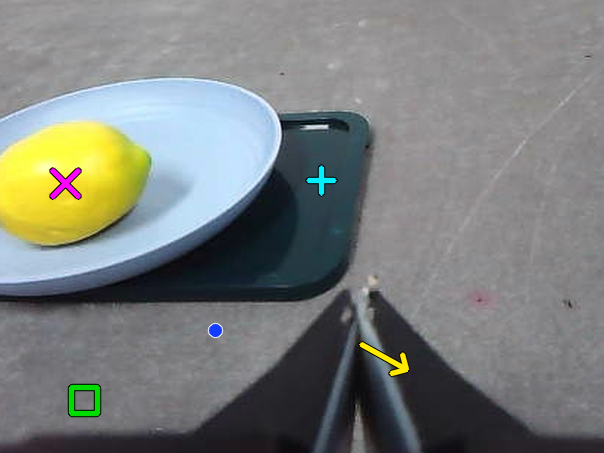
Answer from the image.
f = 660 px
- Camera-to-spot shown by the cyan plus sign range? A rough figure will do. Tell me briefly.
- Roughly 371 mm.
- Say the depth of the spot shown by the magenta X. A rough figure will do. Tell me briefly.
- Depth: 320 mm.
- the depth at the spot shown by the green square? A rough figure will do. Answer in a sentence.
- The spot shown by the green square sits about 281 mm away.
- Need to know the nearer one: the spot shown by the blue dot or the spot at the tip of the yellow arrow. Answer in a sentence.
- The spot at the tip of the yellow arrow is closest.
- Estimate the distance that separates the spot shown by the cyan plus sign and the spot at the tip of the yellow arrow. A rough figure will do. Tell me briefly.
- Around 279 mm.
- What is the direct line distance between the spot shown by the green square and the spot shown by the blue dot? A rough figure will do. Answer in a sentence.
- It comes to 57 mm.
